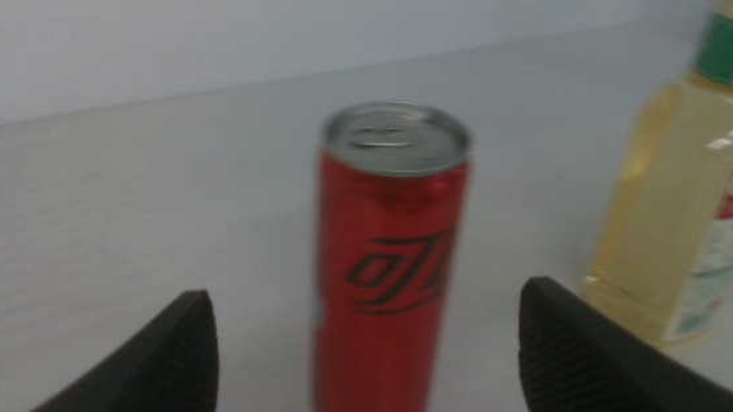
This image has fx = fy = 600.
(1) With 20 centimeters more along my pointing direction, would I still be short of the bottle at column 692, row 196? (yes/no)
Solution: no
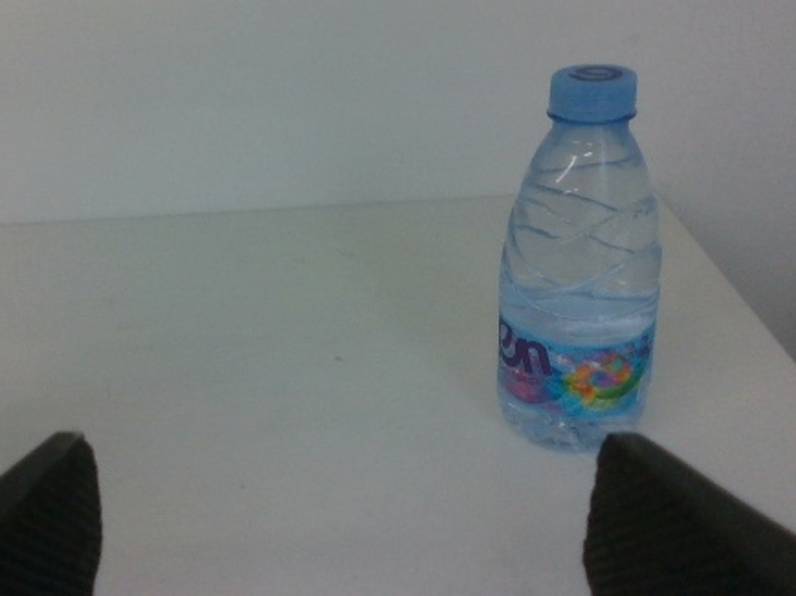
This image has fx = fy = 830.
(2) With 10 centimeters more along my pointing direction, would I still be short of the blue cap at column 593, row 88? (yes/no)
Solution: yes
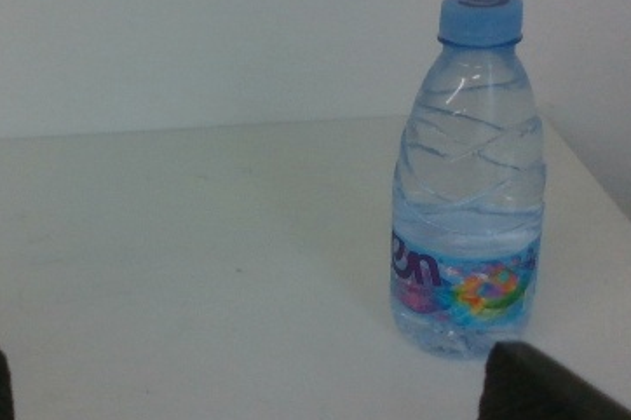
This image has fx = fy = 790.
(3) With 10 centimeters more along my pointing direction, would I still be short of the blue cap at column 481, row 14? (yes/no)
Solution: yes
